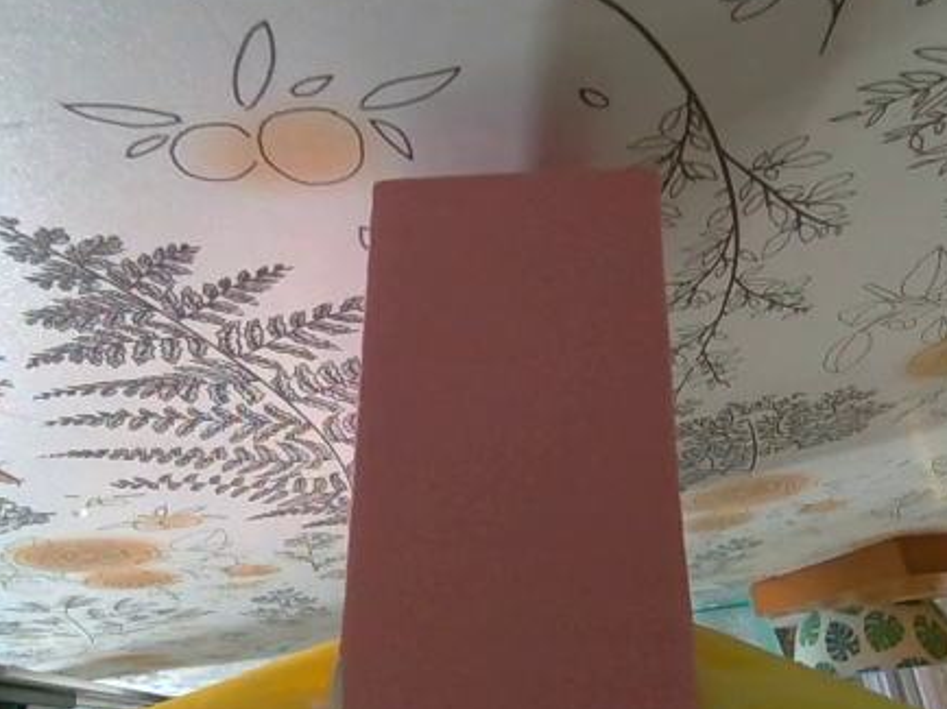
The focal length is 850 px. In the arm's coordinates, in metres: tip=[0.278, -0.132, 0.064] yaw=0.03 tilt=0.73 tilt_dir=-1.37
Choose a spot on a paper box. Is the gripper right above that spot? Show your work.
Paper box: pixel (518, 467)
Where the gripper would land: (445, 259)
Offset right in the picture ~ 0.003 m
Offset up in the picture ~ 0.028 m, after correcting for the viewing angle (in raw pixels, the point is below the landing spot)
Picture right, in the arm's axes = (cos(yaw), sin(yaw)) = (cos(0.03), sin(0.03)) = (1.000, 0.030)
Picture up, in the arm's axes = (-sin(yaw), cos(yaw)) = (-0.030, 1.000)
Move = offset right * picture right + offset up * picture up = 0.003 * (1.000, 0.030) + 0.028 * (-0.030, 1.000) = (0.002, 0.028) m
Target = tip + move = (0.278, -0.132) + (0.002, 0.028) = (0.280, -0.104) m
Length of the move = sqrt(0.002**2 + 0.028**2) = 0.028 m
Lined up (within 0.02 m)? 0.028 >= 0.02, so no
